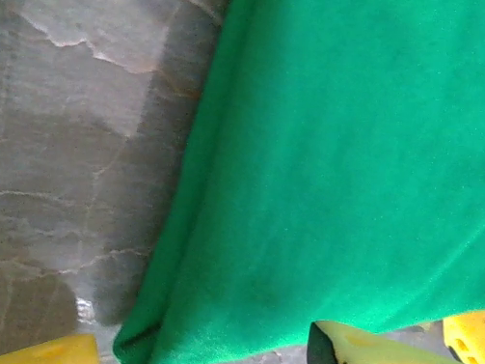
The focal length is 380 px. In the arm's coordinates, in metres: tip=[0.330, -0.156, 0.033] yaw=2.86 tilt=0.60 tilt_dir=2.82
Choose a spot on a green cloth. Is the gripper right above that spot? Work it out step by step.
Green cloth: pixel (343, 190)
Spot straight below the gripper: (186, 324)
Gap right in the picture ≈ 0.061 m
Gap up in the picture ≈ 0.021 m
Picture right, in the arm's axes = (cos(yaw), sin(yaw)) = (cos(2.86), sin(2.86)) = (-0.961, 0.278)
Picture up, in the arm's axes = (-sin(yaw), cos(yaw)) = (-0.278, -0.961)
Move = gap right × picture right + gap up × picture up = 0.061 × (-0.961, 0.278) + 0.021 × (-0.278, -0.961) = (-0.064, -0.003) m
New position = tip + move = (0.330, -0.156) + (-0.064, -0.003) = (0.266, -0.159) m
Distance to move = √((-0.064)² + (-0.003)²) = 0.064 m
Lined up (within 0.02 m)? 0.064 ≥ 0.02, so no
